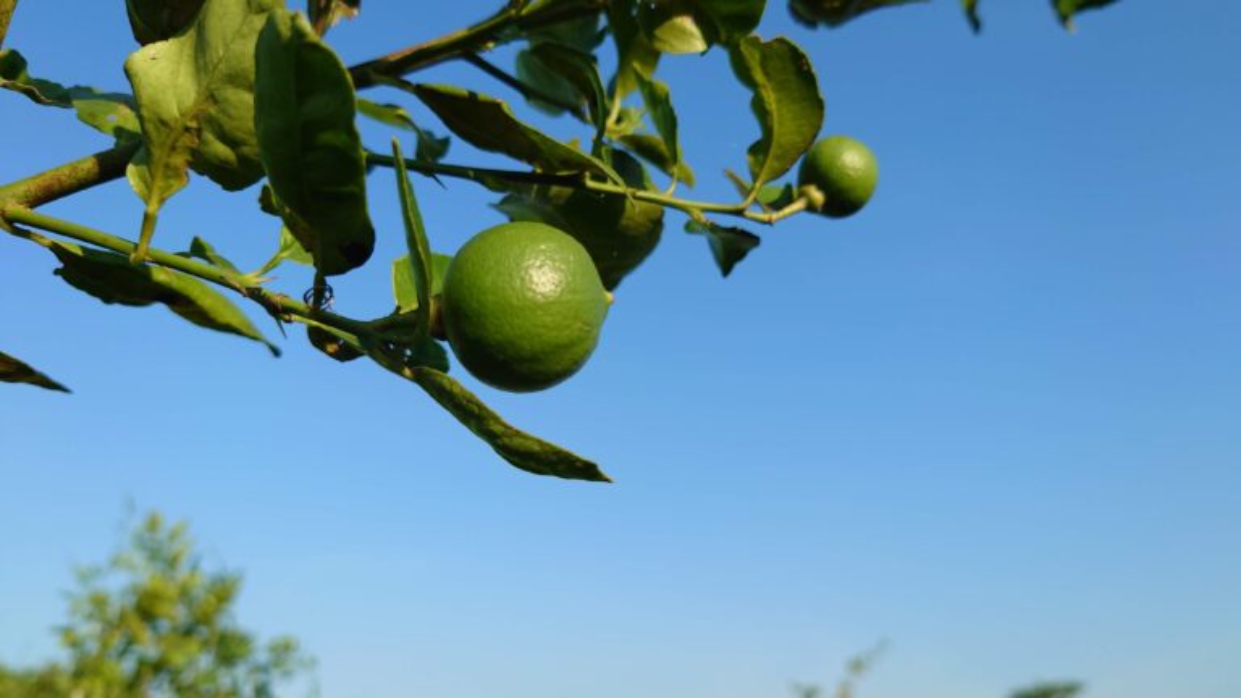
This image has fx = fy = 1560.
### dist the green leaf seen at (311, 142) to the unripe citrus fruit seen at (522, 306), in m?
They're about 0.083 meters apart.

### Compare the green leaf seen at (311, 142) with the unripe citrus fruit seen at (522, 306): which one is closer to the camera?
Going with the green leaf.

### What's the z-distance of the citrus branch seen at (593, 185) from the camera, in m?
Estimated at 0.444 meters.

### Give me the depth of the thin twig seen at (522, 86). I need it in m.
Depth: 0.538 meters.

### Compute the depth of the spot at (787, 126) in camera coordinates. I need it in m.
0.474 meters.

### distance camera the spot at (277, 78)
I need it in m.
That's 0.349 meters.

